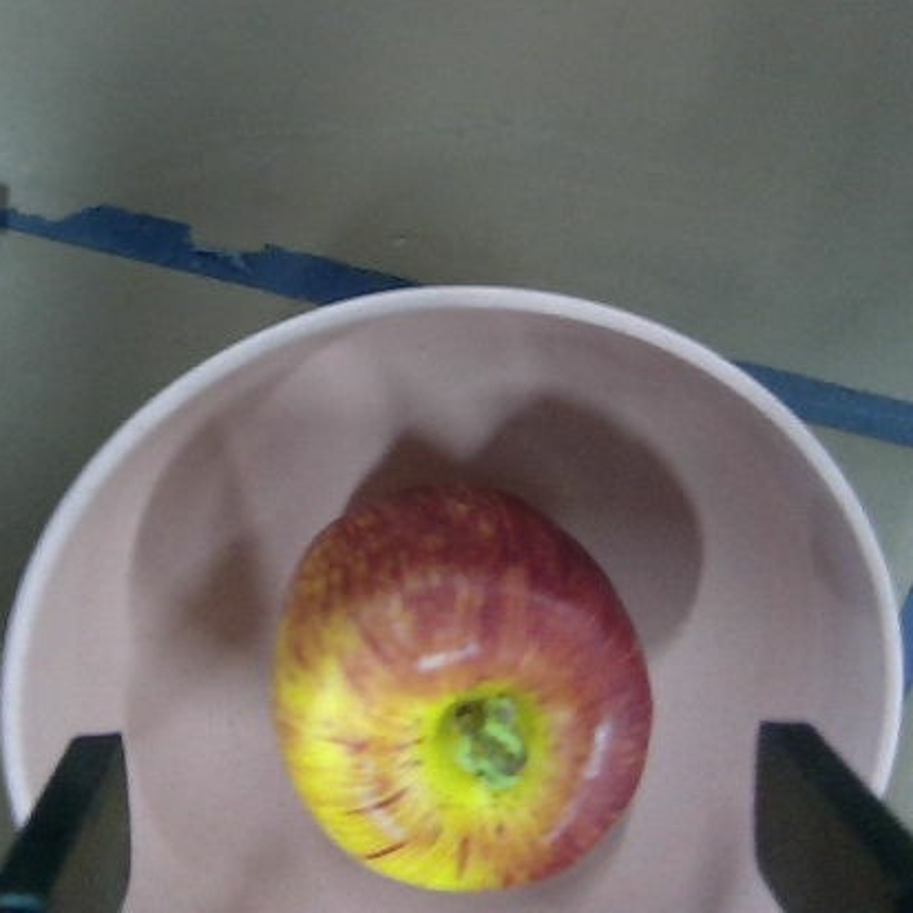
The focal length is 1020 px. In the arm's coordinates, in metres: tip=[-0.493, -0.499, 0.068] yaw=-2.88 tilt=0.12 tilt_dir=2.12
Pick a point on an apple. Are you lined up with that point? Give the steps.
Apple: pixel (463, 717)
Spot straight below the gripper: (424, 714)
Offset right in the picture ≈ 0.007 m
Offset up in the picture ≈ -0.002 m
Picture right, in the arm's axes = (cos(yaw), sin(yaw)) = (cos(-2.88), sin(-2.88)) = (-0.966, -0.259)
Picture up, in the arm's axes = (-sin(yaw), cos(yaw)) = (0.259, -0.966)
Move = offset right * picture right + offset up * picture up = 0.007 * (-0.966, -0.259) + (-0.002) * (0.259, -0.966) = (-0.007, 0.000) m
Goal = tip + move = (-0.493, -0.499) + (-0.007, 0.000) = (-0.500, -0.499) m
Distance to move = sqrt((-0.007)^2 + 0.000^2) = 0.007 m
Lined up (within 0.02 m)? 0.007 < 0.02, so yes
